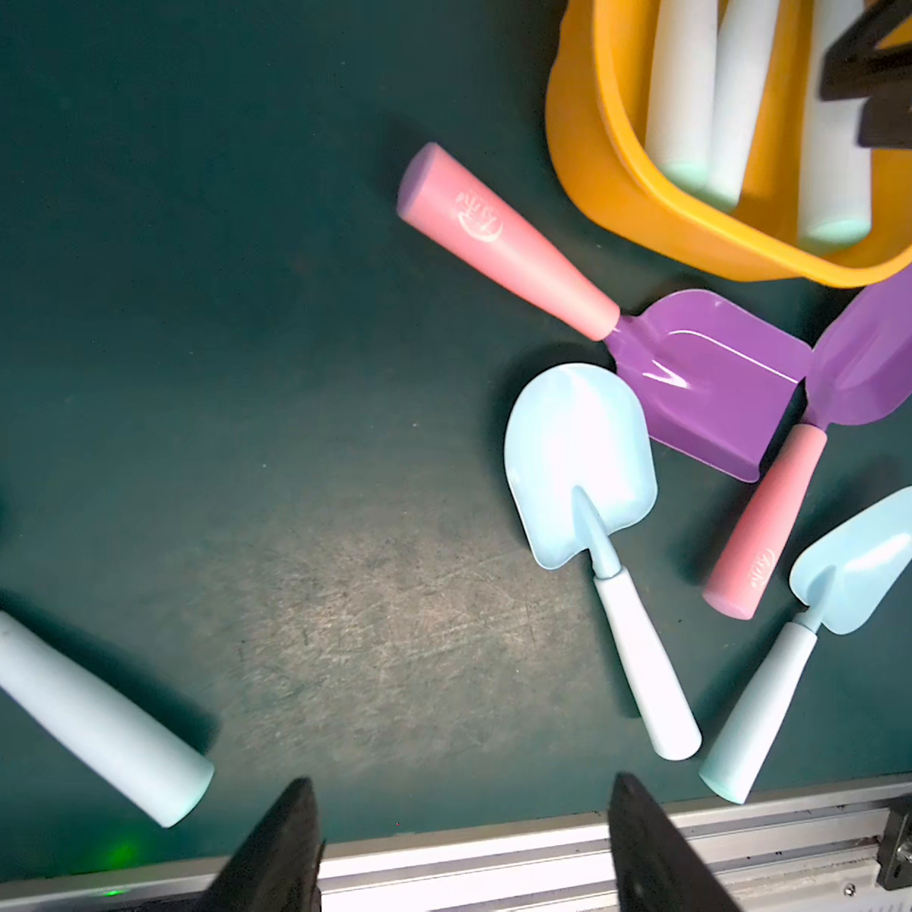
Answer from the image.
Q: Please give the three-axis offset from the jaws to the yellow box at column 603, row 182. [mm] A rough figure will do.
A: Right by 49 millimetres, then up by 94 millimetres, then forward by 146 millimetres.
